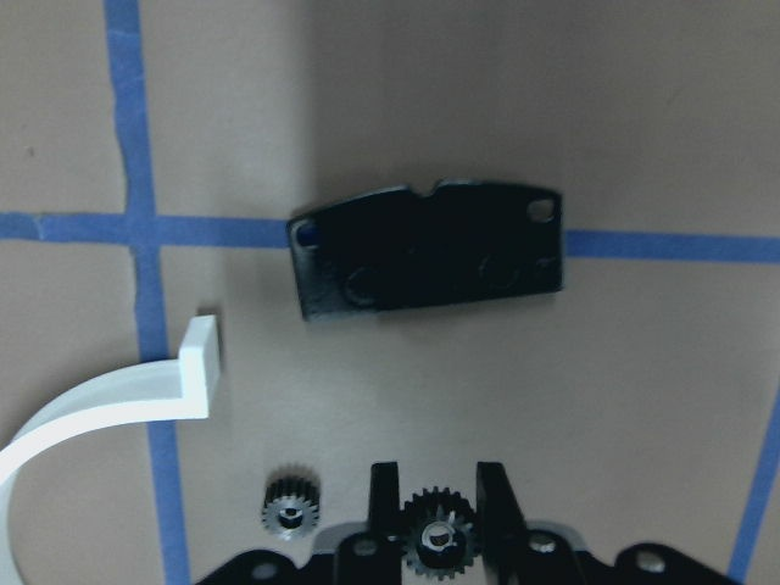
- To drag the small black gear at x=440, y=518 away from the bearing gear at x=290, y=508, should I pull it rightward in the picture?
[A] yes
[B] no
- [A] yes
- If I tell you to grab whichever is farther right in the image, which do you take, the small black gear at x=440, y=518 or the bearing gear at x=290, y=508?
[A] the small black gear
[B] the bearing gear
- [A] the small black gear
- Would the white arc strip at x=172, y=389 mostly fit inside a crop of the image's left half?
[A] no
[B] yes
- [B] yes
